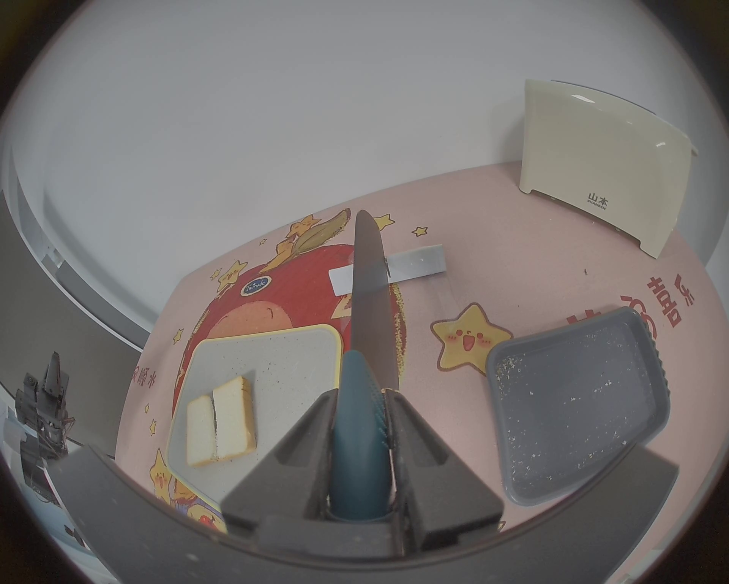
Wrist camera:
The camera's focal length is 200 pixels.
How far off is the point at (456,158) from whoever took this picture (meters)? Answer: 0.291 m.
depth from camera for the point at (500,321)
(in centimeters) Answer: 13.8 cm.
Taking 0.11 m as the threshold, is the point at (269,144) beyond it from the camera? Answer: Yes.
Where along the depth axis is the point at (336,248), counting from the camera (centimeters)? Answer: 27.4 cm.
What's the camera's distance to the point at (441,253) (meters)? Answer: 0.174 m.
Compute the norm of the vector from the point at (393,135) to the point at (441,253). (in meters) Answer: 0.241 m.
